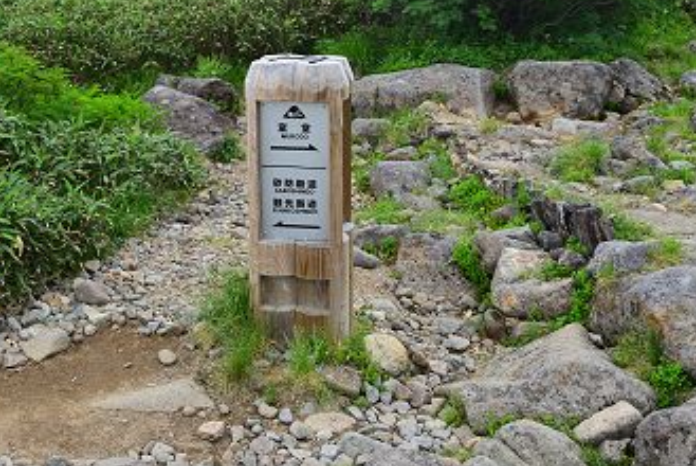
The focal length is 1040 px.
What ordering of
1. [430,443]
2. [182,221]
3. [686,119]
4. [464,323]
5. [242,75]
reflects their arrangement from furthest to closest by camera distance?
[242,75] → [686,119] → [182,221] → [464,323] → [430,443]

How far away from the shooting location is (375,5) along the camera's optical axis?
1224 cm

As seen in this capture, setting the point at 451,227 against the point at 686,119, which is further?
the point at 686,119

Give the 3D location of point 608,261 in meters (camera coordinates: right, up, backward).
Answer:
(1.47, -0.15, -6.07)

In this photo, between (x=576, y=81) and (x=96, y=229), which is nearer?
(x=96, y=229)

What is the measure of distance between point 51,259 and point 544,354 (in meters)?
3.20

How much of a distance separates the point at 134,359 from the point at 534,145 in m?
5.07

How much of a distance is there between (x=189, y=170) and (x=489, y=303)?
124 inches

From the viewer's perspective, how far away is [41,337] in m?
6.02

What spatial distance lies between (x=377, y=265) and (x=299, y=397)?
73.7 inches

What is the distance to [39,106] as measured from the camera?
28.0ft

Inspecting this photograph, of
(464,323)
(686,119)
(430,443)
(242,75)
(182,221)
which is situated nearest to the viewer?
(430,443)

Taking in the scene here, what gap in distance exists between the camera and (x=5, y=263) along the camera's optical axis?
6.35 metres

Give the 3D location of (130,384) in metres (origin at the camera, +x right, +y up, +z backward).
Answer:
(-1.18, -0.82, -5.65)

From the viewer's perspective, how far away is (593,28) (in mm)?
12421

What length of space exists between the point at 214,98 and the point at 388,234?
4.49 meters

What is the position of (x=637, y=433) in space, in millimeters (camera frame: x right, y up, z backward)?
(1230, -845, -4628)

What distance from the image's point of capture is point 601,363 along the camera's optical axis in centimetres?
519

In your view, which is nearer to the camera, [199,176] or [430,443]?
[430,443]

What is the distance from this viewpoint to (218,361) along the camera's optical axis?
5.73 meters

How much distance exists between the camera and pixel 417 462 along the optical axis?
4553 millimetres

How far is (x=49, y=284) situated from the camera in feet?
21.9

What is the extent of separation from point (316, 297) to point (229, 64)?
7527 mm
